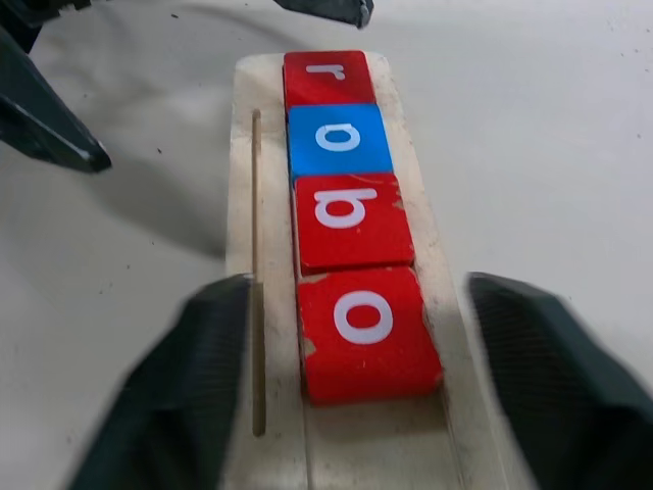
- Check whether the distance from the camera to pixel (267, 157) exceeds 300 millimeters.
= no
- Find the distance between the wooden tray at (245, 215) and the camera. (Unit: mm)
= 119
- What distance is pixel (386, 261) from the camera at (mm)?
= 104
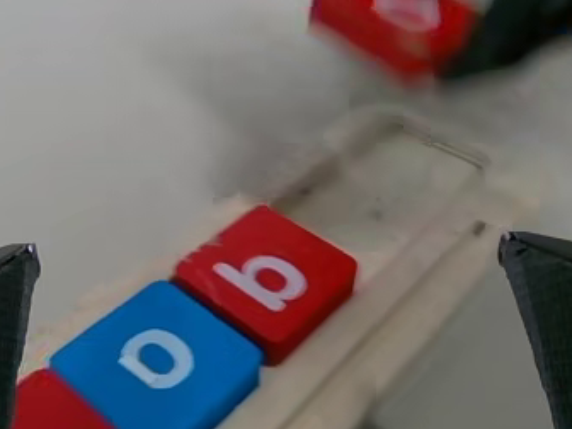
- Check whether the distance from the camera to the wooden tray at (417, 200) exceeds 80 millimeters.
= yes
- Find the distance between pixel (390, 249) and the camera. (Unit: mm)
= 165
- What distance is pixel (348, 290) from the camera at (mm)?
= 149
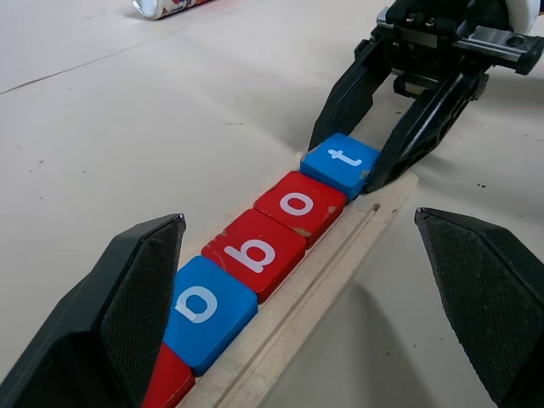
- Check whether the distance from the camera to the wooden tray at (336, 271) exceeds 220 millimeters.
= no
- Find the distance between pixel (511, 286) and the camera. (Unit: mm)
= 64
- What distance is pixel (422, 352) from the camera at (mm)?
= 109
